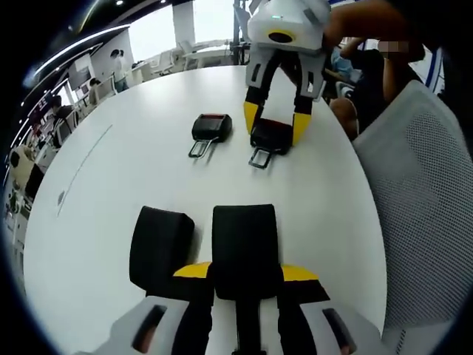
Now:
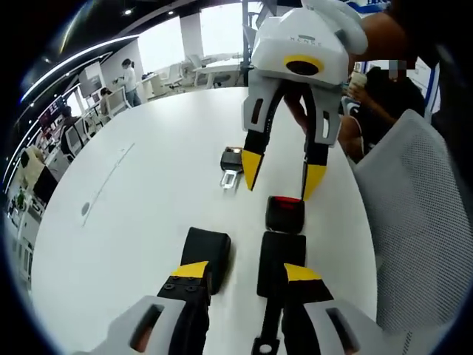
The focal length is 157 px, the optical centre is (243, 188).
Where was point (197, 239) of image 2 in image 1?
[150, 220]
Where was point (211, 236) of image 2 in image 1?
[165, 216]
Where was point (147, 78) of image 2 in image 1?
[137, 67]
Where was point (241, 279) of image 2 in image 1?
hidden
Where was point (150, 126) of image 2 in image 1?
[130, 106]
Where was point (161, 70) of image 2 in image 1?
[151, 58]
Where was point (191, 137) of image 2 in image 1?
[167, 111]
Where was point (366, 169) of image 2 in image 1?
[365, 145]
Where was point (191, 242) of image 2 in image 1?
[143, 222]
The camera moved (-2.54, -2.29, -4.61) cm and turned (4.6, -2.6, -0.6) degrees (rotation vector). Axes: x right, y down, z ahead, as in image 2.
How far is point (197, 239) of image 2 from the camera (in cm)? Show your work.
Same point in image 1: (150, 220)
Lens distortion: too large to triangulate
Depth by eye ~ 17.0 cm
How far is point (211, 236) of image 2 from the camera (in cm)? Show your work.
Same point in image 1: (165, 216)
Lens distortion: too large to triangulate
Depth by eye ~ 17.3 cm
